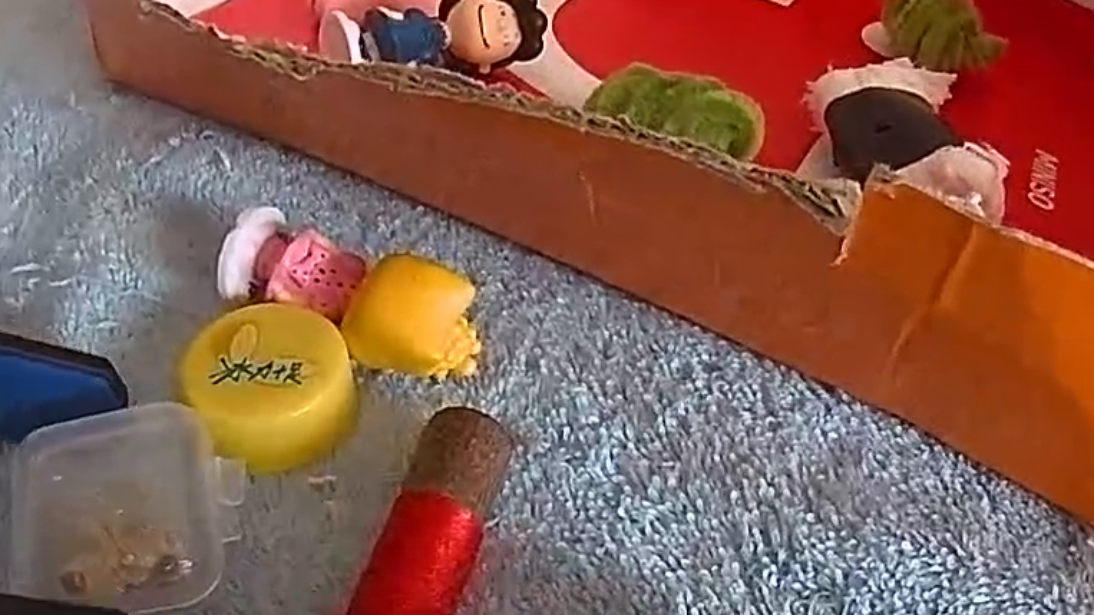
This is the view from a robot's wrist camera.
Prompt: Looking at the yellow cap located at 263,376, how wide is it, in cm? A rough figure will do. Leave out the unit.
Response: 3

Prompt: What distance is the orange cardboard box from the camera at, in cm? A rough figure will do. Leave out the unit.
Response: 11

